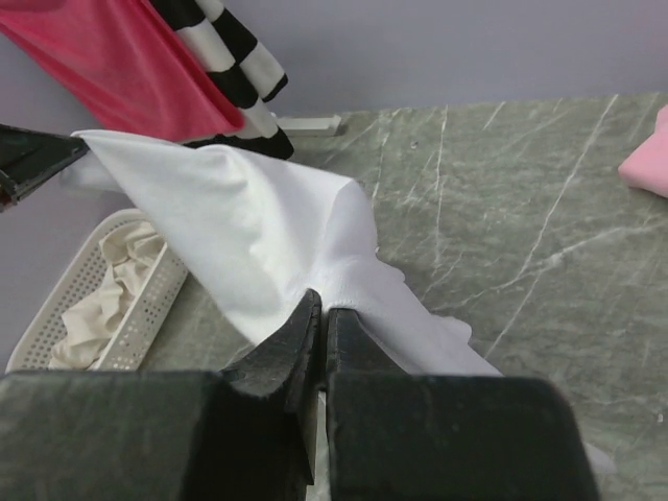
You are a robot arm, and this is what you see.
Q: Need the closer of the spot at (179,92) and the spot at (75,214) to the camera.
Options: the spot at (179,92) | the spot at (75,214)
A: the spot at (179,92)
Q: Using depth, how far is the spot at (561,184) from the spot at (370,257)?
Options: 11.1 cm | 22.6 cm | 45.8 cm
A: 45.8 cm
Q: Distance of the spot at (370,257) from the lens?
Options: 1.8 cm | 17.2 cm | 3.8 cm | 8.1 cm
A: 17.2 cm
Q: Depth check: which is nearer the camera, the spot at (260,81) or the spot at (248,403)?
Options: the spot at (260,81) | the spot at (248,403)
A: the spot at (248,403)
